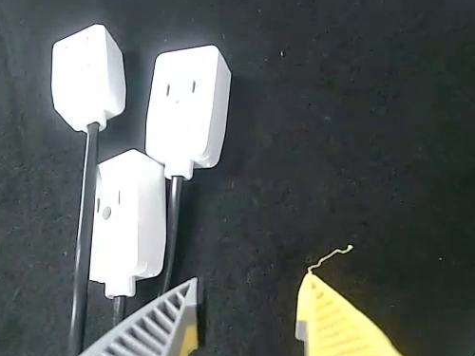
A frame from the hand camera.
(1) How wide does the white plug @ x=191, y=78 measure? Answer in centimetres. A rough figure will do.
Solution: 3 centimetres or so.
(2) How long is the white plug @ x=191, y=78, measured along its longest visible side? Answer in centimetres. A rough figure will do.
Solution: around 5 centimetres
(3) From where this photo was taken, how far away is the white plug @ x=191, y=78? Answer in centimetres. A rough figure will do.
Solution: Its depth is about 18 centimetres.
